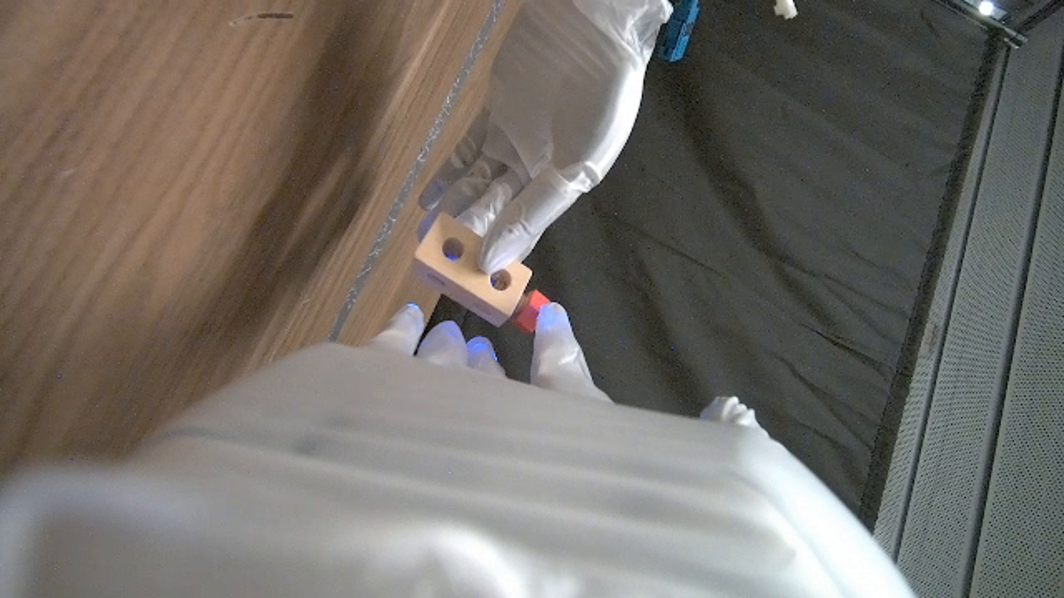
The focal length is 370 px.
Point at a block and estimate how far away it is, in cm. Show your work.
Location: (474, 268)
Opposite edges: (422, 240), (517, 302)
Size in the image = sqrt((517 - 422)^2 + (302 - 240)^2) = 113 px
Physical size ≈ 6.1 cm
Distance = focal length * physical size / size in the image = 370 * 6.1 / 113 = 20.0 cm
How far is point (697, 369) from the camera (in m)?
0.64
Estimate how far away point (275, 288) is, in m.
0.27
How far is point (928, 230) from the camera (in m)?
0.71
